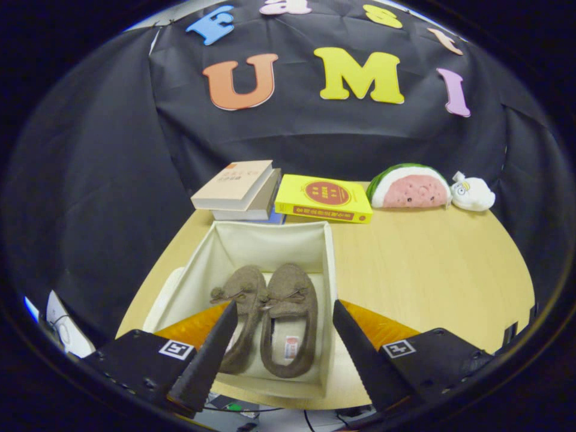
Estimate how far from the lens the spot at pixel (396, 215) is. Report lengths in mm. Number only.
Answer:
501
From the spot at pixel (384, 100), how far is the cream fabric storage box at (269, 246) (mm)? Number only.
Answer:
783
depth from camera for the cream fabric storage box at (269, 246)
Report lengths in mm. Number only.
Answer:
306
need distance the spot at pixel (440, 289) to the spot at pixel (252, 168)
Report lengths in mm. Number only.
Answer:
658
